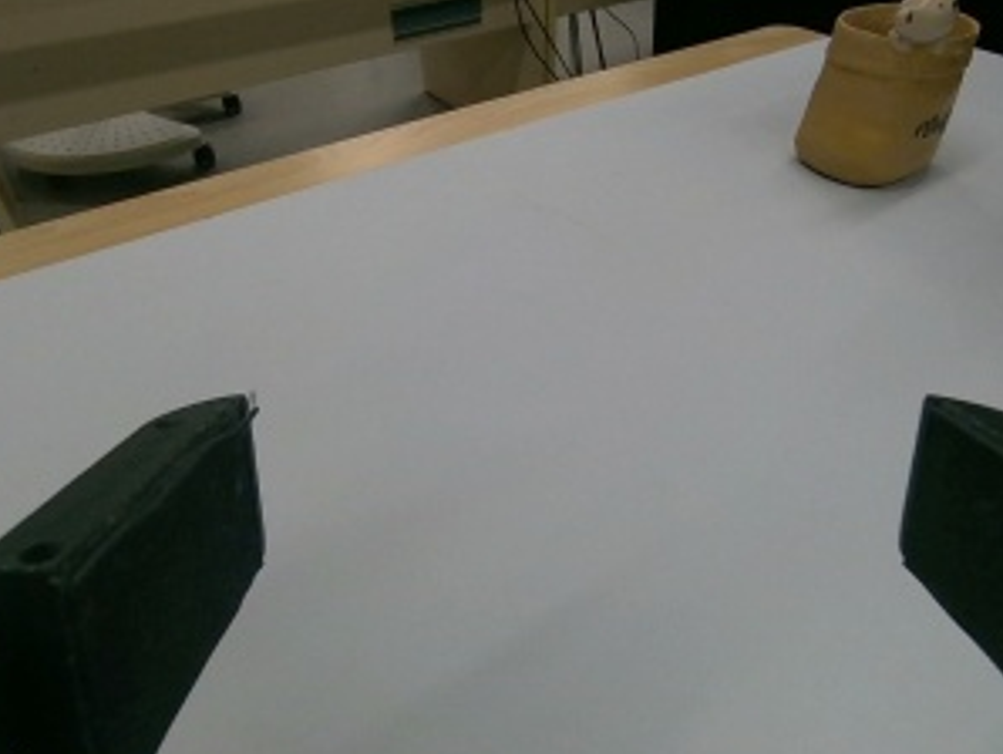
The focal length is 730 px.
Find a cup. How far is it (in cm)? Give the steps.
Position in the image: (883, 99)
Edges: (826, 59), (949, 104)
Size in pixels = √((949 − 826)² + (104 − 59)²) = 131 px
Real size ≈ 6.9 cm
Depth = focal length × real size / size in pixels = 730 × 6.9 / 131 = 38.5 cm
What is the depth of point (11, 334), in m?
0.321
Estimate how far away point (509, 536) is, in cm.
23.6
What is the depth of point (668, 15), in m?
1.416
